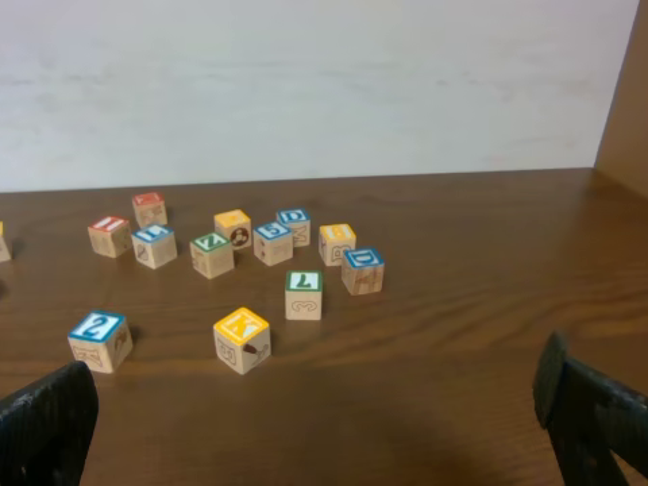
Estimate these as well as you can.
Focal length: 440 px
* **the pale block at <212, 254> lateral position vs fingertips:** left by 9.4 cm
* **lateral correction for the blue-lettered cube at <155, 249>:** left
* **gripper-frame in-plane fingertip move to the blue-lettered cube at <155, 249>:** left by 15.2 cm; down by 11.1 cm
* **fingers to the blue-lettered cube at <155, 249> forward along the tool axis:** 30.7 cm
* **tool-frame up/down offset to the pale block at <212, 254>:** down by 10.8 cm
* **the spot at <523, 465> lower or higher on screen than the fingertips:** lower
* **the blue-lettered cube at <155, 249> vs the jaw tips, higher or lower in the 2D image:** higher
